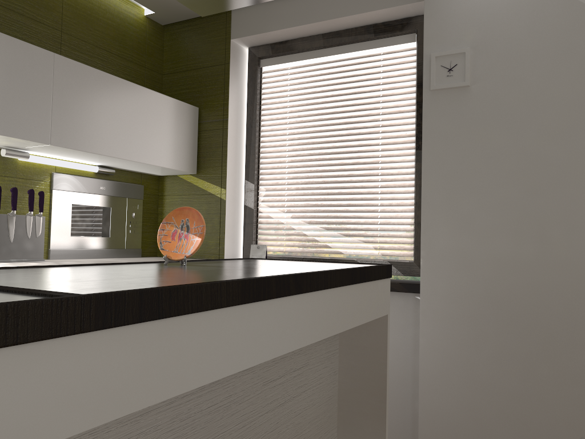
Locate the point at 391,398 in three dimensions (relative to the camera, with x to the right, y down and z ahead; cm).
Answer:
(51, 93, 262)

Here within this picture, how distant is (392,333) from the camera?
2.63 meters

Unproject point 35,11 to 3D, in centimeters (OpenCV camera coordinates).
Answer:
(-134, -108, 263)

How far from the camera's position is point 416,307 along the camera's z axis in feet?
8.47

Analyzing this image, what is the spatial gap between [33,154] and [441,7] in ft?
7.19

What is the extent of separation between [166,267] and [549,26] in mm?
1965

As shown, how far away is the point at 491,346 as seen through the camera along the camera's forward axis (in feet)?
7.55

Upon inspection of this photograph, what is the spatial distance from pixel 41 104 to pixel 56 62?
22cm

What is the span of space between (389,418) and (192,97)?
2.28m

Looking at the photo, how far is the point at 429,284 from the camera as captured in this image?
2.44 metres

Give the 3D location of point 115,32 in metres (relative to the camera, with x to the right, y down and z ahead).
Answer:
(-1.08, -1.15, 3.10)

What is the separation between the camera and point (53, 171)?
2729mm

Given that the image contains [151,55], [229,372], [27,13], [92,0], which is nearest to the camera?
[229,372]

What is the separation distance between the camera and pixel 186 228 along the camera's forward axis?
5.45ft

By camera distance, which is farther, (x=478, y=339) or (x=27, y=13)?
(x=27, y=13)

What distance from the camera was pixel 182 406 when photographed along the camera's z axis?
122cm

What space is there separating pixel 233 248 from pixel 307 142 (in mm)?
816

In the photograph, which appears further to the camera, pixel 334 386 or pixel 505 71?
pixel 505 71

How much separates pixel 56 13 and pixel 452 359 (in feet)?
8.91

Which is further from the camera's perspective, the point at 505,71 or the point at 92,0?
the point at 92,0

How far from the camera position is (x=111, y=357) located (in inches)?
30.3

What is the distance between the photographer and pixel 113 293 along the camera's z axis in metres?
0.77

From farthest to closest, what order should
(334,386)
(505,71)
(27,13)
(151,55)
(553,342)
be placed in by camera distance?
(151,55) > (27,13) > (505,71) > (553,342) > (334,386)
